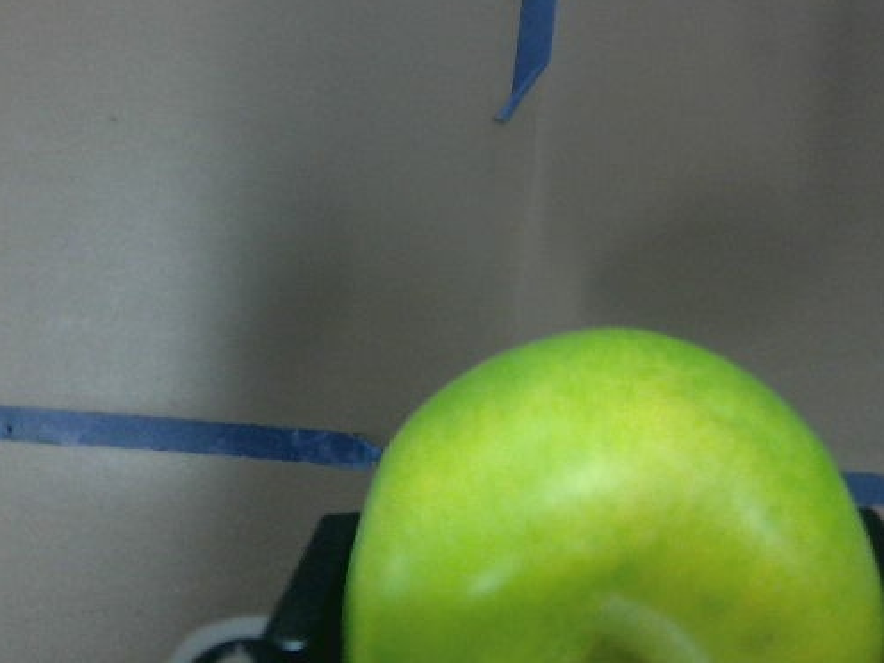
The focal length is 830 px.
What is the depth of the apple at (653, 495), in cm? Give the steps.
True size ≈ 7.9 cm
Edge pixels: (368, 495), (849, 495)
Apparent size = 849 - 368 = 481 px
Distance from the camera = focal length · true size / apparent size = 830 · 7.9 / 481 = 13.6 cm
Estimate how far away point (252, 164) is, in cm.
23.4
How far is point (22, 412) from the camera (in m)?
0.236
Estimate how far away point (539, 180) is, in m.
0.239
